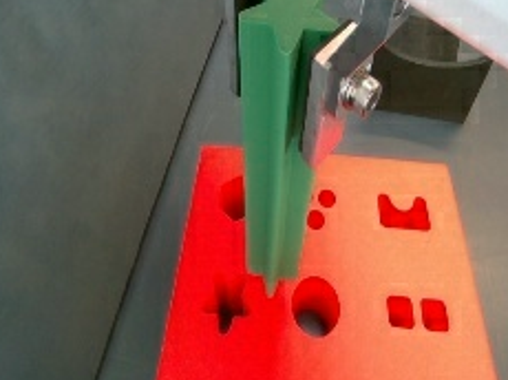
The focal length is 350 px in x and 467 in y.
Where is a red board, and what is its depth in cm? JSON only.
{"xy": [403, 363], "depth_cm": 23.6}
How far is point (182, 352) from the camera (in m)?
0.24
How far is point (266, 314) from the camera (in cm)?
25.3
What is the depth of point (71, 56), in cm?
31.9
